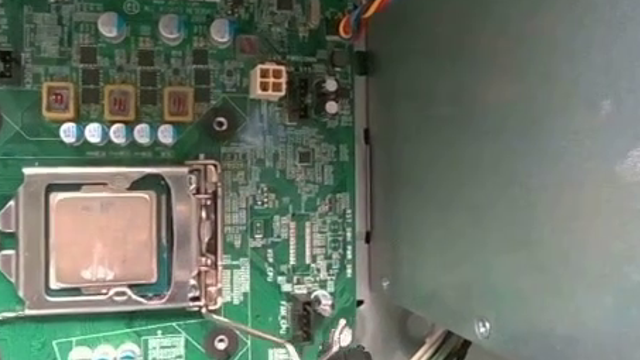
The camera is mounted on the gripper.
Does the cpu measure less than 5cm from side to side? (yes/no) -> yes
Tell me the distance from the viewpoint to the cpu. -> It's roughly 17.5cm from the lens.
